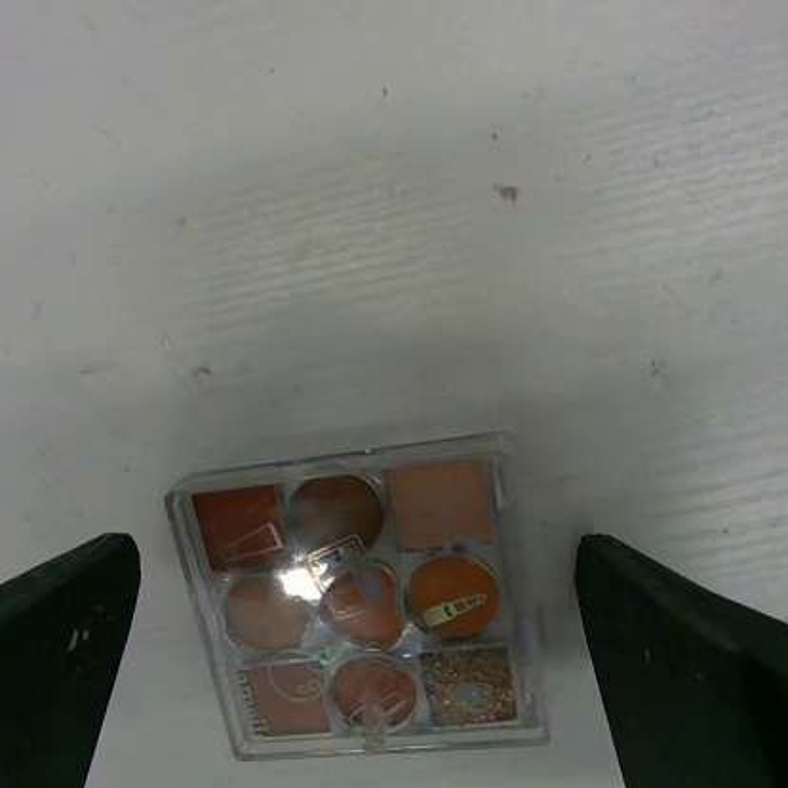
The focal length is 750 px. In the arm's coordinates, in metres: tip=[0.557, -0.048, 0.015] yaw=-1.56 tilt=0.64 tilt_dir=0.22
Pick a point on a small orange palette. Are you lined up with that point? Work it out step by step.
Small orange palette: at (354, 594)
Going straight down, the gripper lands at: (358, 545)
Gap right in the picture ≈ -0.001 m
Gap up in the picture ≈ -0.011 m
Picture right, in the arm's axes = (cos(yaw), sin(yaw)) = (cos(-1.56), sin(-1.56)) = (0.011, -1.000)
Picture up, in the arm's axes = (-sin(yaw), cos(yaw)) = (1.000, 0.011)
Move = gap right · picture right + gap up · picture up = -0.001 · (0.011, -1.000) + (-0.011) · (1.000, 0.011) = (-0.011, 0.001) m
Target = tip + move = (0.557, -0.048) + (-0.011, 0.001) = (0.546, -0.047) m
Length of the move = √((-0.011)² + 0.001²) = 0.011 m
Lined up (within 0.02 m)? 0.011 < 0.02, so yes
